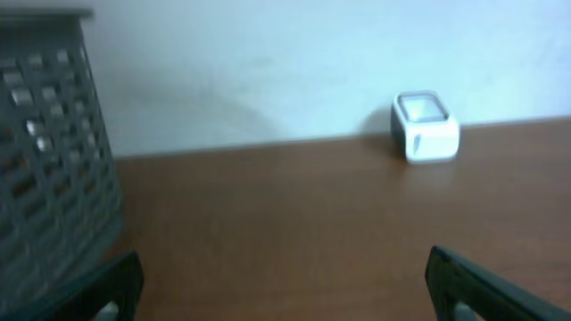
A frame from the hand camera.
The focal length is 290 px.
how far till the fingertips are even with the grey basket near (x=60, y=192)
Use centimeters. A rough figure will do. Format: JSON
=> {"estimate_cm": 18}
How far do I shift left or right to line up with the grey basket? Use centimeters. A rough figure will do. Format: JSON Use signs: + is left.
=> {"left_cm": 23}
